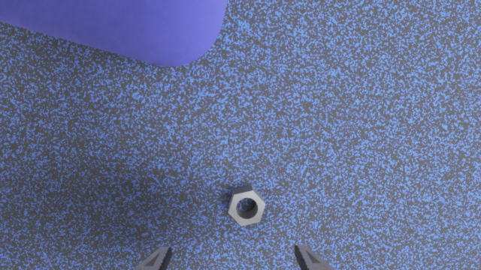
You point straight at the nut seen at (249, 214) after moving 0.010 m to the right and 0.006 m up.
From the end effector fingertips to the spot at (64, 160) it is 0.112 m.
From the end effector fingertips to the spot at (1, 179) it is 0.144 m.
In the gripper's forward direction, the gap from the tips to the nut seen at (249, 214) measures 0.025 m.
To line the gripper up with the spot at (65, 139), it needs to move 0.100 m to the left.
